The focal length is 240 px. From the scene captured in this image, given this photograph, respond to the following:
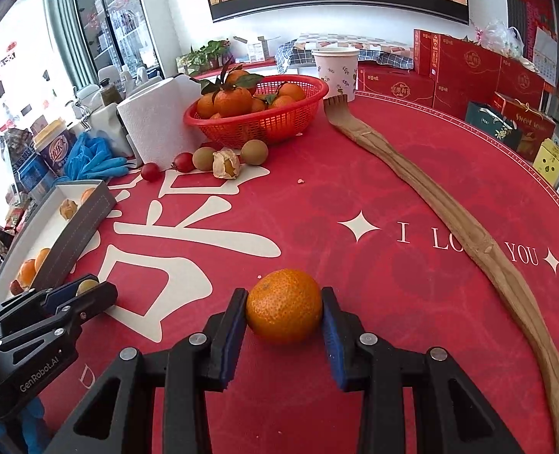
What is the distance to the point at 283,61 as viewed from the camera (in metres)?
1.234

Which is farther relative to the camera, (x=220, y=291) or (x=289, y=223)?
(x=289, y=223)

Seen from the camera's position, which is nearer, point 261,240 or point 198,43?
point 261,240

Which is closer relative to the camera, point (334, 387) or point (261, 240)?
point (334, 387)

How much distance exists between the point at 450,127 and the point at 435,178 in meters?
0.148

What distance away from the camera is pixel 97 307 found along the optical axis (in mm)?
119

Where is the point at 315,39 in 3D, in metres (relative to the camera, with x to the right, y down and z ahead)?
(0.221, -1.200, 1.153)

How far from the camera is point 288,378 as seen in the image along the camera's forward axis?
0.330 ft

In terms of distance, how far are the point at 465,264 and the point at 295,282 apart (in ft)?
0.389

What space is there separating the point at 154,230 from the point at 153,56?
2.077 metres

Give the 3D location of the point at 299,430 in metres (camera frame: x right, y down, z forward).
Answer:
(0.009, 0.096, 0.081)

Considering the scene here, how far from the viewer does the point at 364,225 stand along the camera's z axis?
0.156 metres

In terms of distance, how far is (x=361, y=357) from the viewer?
0.224 feet

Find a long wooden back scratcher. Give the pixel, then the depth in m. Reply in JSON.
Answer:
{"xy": [454, 217], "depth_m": 0.137}

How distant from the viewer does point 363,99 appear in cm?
31.8

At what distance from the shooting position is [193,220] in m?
0.188

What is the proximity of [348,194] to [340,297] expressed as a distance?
0.284ft

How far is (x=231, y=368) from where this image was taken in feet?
0.232

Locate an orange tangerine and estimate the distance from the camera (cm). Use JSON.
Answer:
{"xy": [284, 305], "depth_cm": 9.4}
